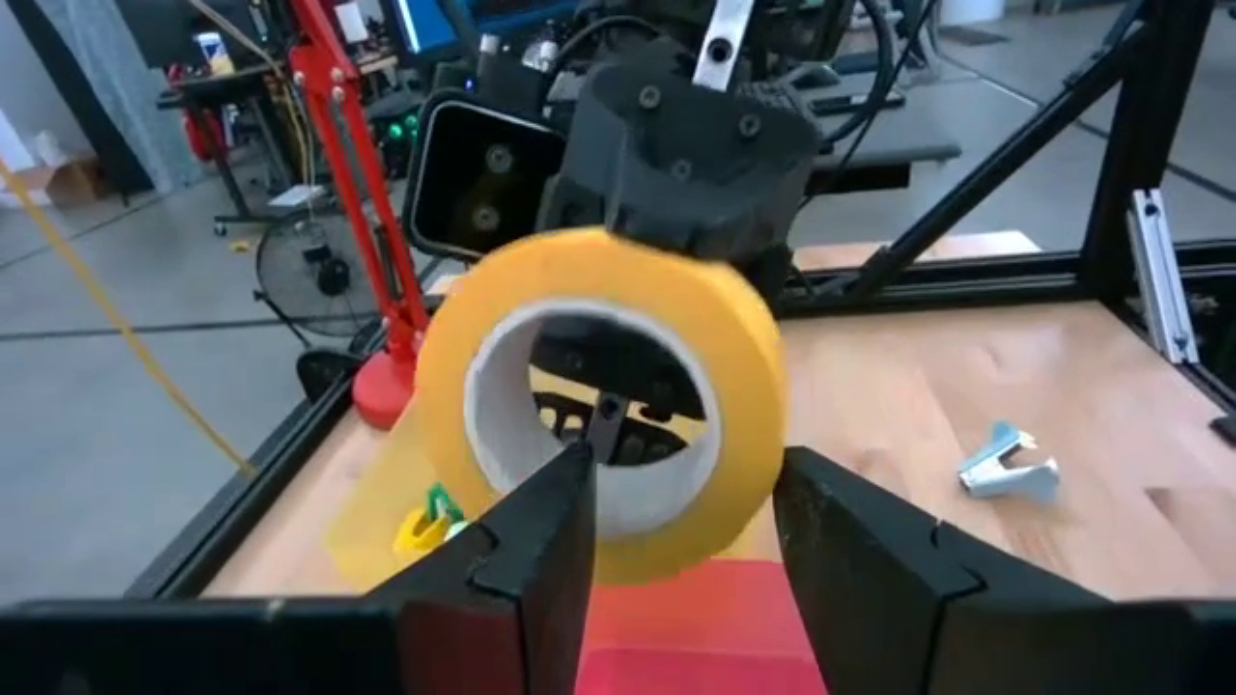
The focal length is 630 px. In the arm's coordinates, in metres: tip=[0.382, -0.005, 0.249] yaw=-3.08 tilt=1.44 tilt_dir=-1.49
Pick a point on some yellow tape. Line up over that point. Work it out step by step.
Yellow tape: pixel (680, 502)
Going straight down, the gripper lands at: (680, 462)
Gap right in the image ~ 0.000 m
Gap up in the image ~ -0.008 m
Image right, in the arm's axes = (cos(yaw), sin(yaw)) = (cos(-3.08), sin(-3.08)) = (-0.998, -0.062)
Image up, in the arm's axes = (-sin(yaw), cos(yaw)) = (0.062, -0.998)
Move = gap right * image right + gap up * image up = 0.000 * (-0.998, -0.062) + (-0.008) * (0.062, -0.998) = (0.000, 0.008) m
Goal = tip + move = (0.382, -0.005) + (0.000, 0.008) = (0.382, 0.003) m
Distance to move = sqrt(0.000**2 + 0.008**2) = 0.008 m
Already lined up (within 0.02 m)? 0.008 < 0.02, so yes
